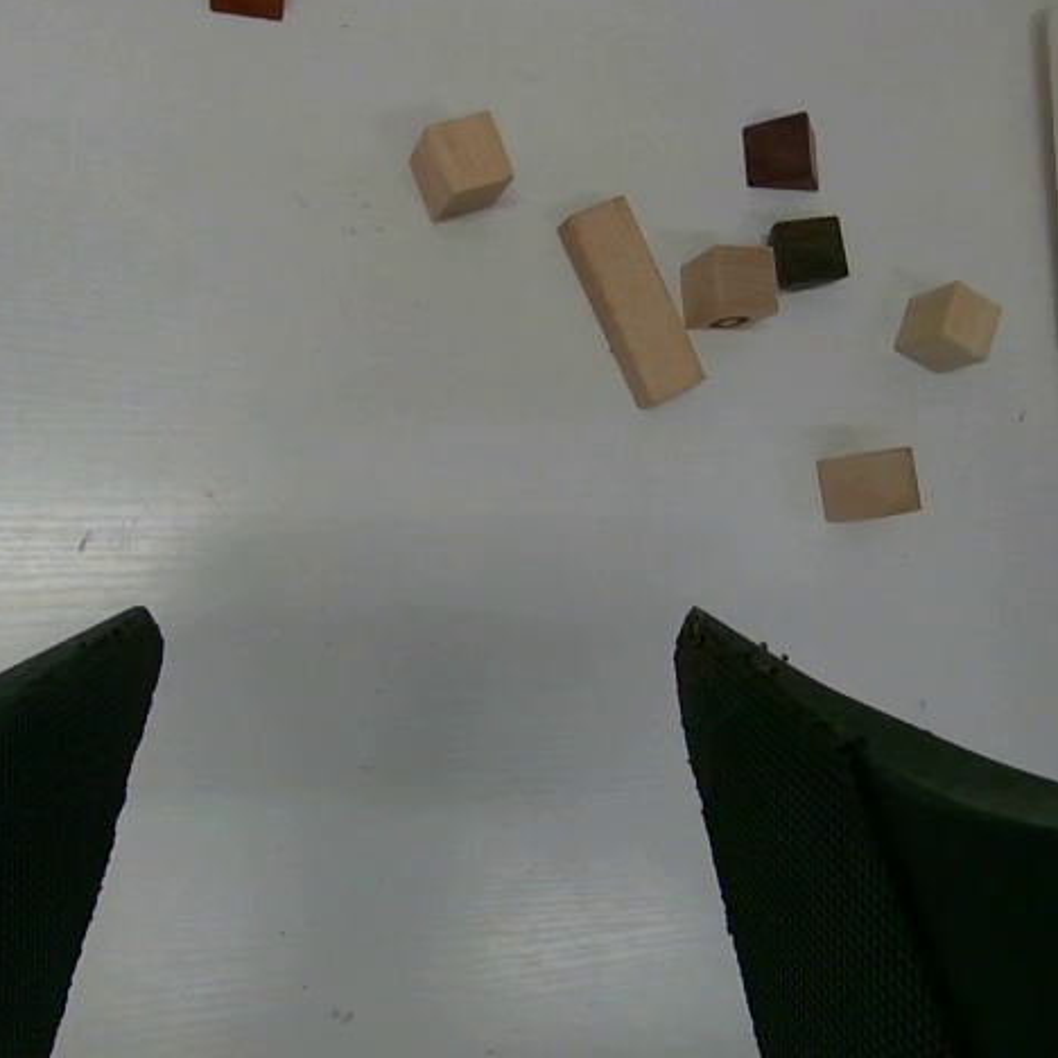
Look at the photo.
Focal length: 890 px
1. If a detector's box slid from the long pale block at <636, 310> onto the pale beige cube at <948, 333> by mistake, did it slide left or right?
right
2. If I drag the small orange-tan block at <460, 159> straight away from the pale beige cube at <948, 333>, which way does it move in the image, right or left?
left
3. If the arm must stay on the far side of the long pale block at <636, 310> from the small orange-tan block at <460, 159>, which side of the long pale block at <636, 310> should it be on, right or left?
right
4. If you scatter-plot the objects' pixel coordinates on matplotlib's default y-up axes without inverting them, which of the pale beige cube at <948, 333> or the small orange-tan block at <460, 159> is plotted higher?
the pale beige cube
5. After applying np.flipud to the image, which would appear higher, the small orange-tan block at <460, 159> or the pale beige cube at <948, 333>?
the pale beige cube
